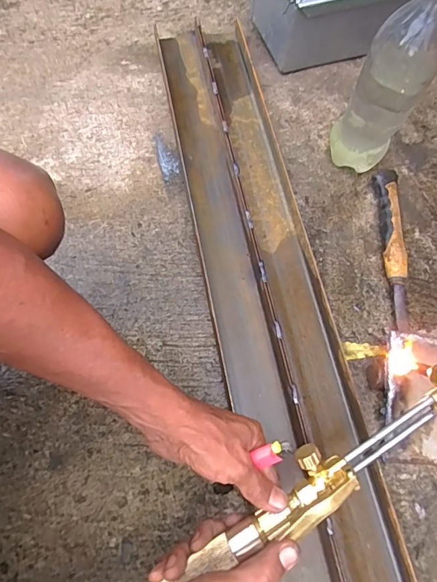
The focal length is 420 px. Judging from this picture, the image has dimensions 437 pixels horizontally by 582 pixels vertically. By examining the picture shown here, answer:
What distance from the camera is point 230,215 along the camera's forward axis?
0.598 meters

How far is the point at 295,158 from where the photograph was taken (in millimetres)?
649

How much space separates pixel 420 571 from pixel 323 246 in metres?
0.405

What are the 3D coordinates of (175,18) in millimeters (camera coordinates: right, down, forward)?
(-83, -520, 771)

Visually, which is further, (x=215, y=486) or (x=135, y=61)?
(x=135, y=61)

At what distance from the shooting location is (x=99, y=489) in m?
0.501

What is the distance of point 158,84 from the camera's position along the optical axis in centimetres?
71.6

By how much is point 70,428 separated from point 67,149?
437 mm

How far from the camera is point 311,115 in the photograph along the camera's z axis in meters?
0.674

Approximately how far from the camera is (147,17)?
0.776 m

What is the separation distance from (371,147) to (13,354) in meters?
0.525

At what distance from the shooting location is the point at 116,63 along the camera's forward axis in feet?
2.432

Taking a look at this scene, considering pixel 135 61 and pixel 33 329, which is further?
pixel 135 61

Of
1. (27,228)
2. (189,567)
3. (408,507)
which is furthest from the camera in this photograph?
(408,507)

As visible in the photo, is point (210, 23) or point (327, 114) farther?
point (210, 23)

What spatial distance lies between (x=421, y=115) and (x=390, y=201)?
0.220m

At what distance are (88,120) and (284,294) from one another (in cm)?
44.8

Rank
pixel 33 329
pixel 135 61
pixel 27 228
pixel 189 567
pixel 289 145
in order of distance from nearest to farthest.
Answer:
pixel 33 329
pixel 27 228
pixel 189 567
pixel 289 145
pixel 135 61

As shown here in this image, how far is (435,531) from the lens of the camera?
0.478m

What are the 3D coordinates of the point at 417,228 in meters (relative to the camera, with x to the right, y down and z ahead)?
(0.303, -0.096, 0.614)

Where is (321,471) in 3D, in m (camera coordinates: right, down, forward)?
(0.095, 0.166, 0.388)

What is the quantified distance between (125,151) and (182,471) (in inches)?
19.05

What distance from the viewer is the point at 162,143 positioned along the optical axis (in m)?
0.679
